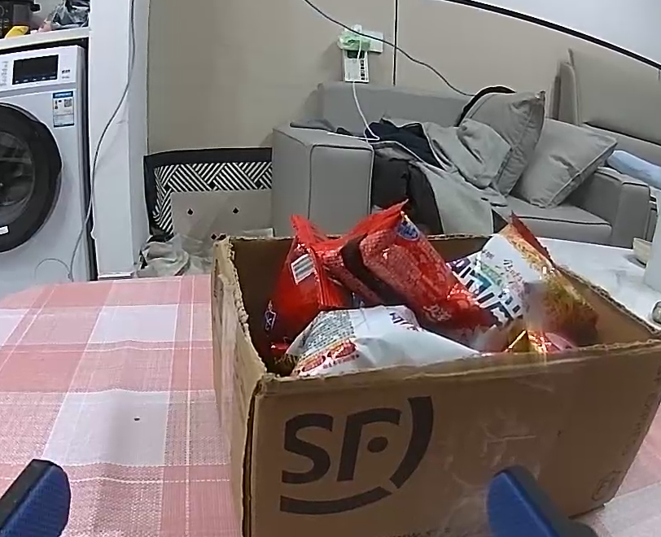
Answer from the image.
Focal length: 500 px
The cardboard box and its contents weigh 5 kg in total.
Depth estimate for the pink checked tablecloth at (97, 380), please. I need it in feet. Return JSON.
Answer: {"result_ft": 1.1}
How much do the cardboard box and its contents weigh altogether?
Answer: 5 kg
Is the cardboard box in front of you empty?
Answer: No, it has packets in it.
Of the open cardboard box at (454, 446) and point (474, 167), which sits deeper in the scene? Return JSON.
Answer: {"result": "point (474, 167)"}
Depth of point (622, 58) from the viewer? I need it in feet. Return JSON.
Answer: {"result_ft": 7.8}
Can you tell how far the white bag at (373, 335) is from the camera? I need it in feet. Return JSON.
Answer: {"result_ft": 0.6}
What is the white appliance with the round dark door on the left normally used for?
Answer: Washing clothes
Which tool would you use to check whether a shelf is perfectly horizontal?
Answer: A spirit level
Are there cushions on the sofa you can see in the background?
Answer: Yes, there are cushions on the sofa.
